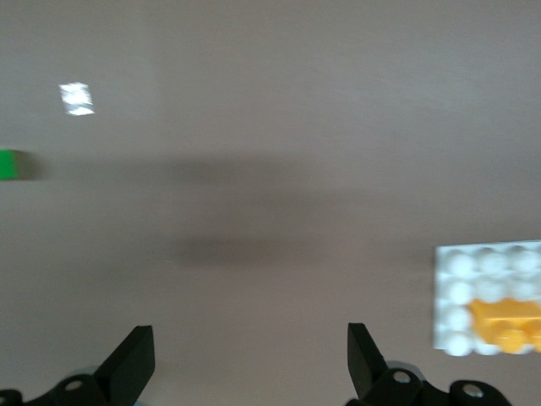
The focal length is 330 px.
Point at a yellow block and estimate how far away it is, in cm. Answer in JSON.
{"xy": [506, 318], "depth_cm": 33.4}
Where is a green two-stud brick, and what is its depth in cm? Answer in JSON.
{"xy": [8, 165], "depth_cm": 35.9}
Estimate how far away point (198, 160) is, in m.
0.349
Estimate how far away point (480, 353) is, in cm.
38.5
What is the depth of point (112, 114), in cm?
34.4
